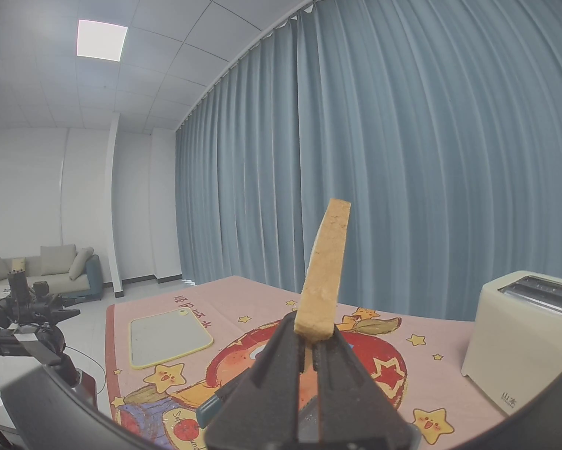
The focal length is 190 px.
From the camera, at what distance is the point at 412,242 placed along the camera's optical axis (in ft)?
2.54

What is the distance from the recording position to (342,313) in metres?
0.48

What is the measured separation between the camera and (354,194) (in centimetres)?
101.2

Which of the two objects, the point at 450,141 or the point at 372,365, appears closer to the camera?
the point at 372,365

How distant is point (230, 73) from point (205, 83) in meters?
0.51

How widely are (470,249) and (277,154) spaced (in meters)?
1.31

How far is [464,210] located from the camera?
0.60 meters

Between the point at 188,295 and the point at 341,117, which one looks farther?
the point at 341,117

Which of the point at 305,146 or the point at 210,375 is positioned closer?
the point at 210,375

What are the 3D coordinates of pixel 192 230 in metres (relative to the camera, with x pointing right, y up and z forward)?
(-1.329, -0.095, 2.827)

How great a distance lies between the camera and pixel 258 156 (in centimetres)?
151.5

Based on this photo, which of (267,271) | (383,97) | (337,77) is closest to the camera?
(383,97)

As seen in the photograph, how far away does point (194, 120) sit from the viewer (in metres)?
2.72

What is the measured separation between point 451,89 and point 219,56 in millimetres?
2325

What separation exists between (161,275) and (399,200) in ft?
12.47

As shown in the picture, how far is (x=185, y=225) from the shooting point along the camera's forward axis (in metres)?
3.06

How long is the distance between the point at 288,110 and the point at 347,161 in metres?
0.61

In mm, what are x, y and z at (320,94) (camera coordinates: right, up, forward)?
(243, 870, 1106)

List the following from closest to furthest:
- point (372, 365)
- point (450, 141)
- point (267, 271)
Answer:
point (372, 365) < point (450, 141) < point (267, 271)

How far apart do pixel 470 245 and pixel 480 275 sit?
0.15 m

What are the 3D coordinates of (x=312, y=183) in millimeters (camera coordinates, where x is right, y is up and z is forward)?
(192, 259, 1160)

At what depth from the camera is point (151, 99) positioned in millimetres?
2271

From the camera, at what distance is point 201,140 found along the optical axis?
2.47m
